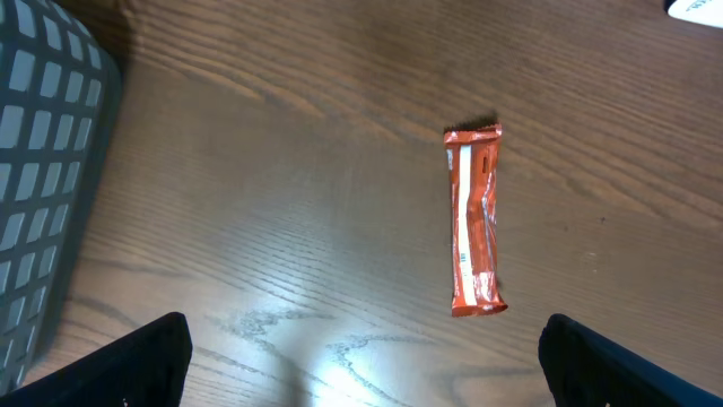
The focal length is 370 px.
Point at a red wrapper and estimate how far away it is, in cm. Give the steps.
Position in the image: (472, 146)
Edge pixels: (472, 131), (478, 314)
Size in pixels = √((478 - 472)² + (314 - 131)²) = 183 px
Physical size ≈ 17.8 cm
Distance from the camera = focal length · physical size / size in pixels = 370 · 17.8 / 183 = 36.0 cm
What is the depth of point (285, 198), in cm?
35.3
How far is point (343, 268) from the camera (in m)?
0.36
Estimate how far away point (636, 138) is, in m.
0.36
